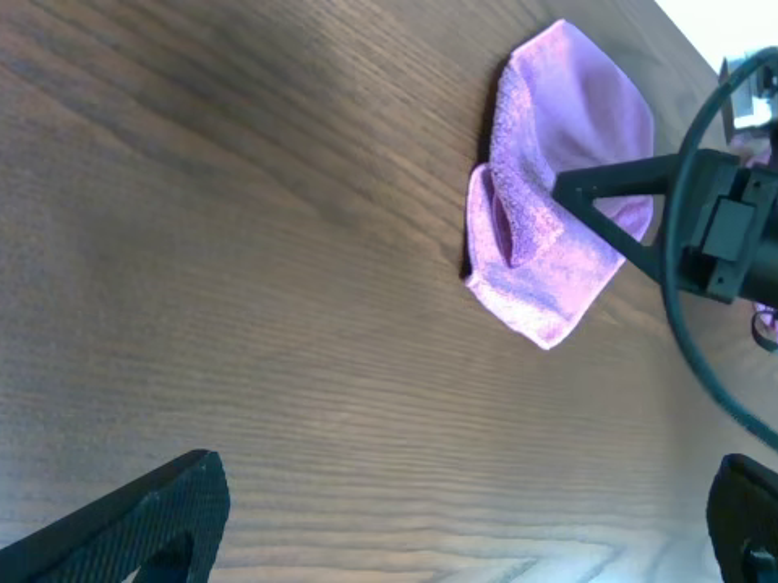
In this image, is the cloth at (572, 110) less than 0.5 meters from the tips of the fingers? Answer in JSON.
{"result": true}

